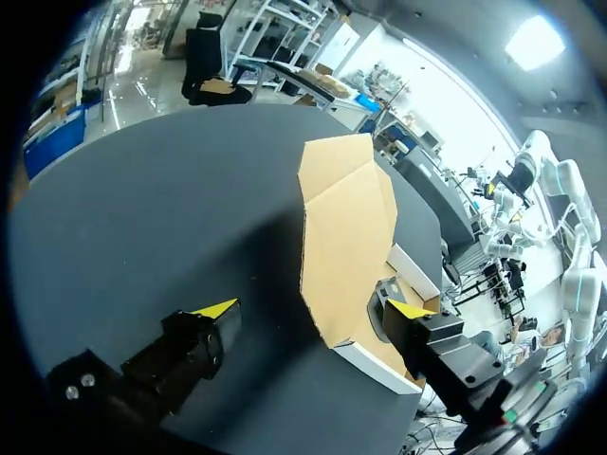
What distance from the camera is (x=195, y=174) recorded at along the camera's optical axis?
0.802 feet

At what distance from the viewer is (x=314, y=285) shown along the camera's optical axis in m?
0.125

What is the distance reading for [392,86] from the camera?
324.3cm

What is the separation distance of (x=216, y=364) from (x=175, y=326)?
0.082 feet

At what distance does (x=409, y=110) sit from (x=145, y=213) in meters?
4.730

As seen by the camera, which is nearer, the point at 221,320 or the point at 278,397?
the point at 221,320

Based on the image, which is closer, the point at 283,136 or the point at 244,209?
the point at 244,209

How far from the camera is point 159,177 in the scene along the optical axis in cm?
21.0

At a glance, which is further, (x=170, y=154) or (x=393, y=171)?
(x=393, y=171)

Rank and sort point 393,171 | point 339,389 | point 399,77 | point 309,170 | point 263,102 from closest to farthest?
point 309,170 → point 339,389 → point 393,171 → point 263,102 → point 399,77

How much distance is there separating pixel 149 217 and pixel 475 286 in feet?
7.947

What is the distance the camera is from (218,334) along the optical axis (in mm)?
75

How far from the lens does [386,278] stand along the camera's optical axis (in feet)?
1.016

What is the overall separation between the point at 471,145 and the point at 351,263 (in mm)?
4733

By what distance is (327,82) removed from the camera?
1.122m

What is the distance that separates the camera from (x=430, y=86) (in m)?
2.803

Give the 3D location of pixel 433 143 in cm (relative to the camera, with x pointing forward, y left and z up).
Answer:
(328.5, -252.8, 189.0)

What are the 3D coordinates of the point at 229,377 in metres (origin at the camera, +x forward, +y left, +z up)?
(0.138, 0.076, -0.132)

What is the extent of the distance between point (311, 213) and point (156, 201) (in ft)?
0.675

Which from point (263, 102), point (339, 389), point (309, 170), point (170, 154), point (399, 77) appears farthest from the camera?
point (399, 77)

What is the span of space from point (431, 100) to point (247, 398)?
487.2 centimetres

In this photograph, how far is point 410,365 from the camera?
7.1 centimetres

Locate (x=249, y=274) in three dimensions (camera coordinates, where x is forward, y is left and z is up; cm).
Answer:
(21.1, 6.9, -4.4)
